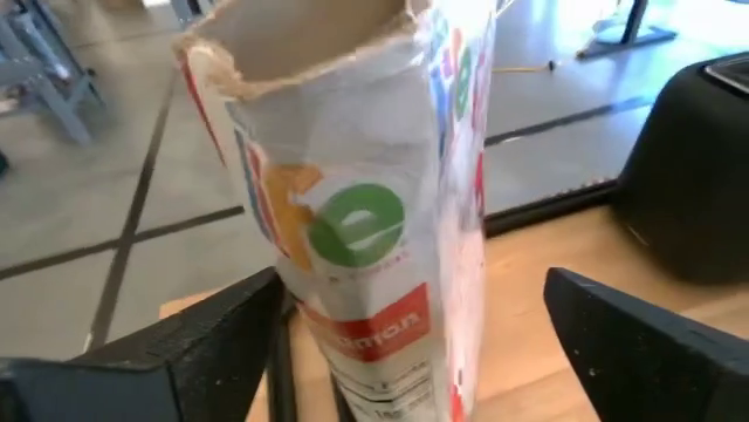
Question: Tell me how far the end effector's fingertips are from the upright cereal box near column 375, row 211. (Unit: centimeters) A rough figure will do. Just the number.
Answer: 4

